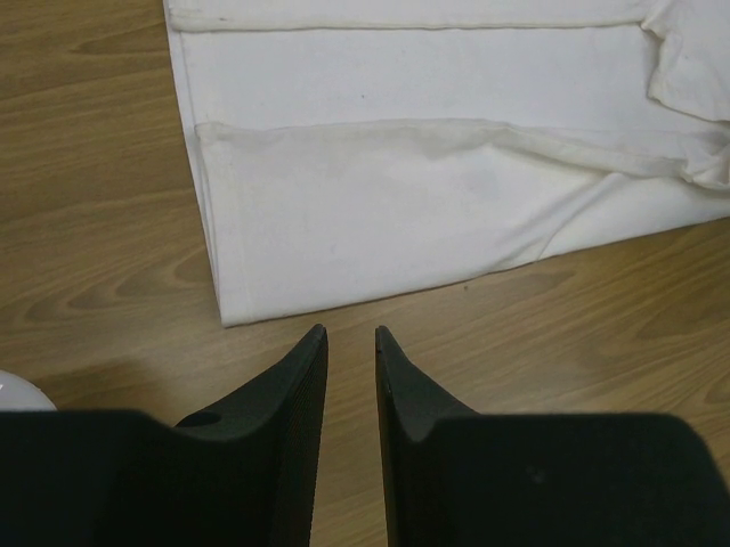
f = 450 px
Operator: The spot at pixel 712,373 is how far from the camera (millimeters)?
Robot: 357 millimetres
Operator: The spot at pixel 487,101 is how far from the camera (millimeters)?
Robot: 357 millimetres
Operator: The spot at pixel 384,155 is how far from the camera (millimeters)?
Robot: 328 millimetres
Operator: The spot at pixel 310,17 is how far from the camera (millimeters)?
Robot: 334 millimetres
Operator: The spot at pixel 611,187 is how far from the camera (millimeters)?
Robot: 362 millimetres
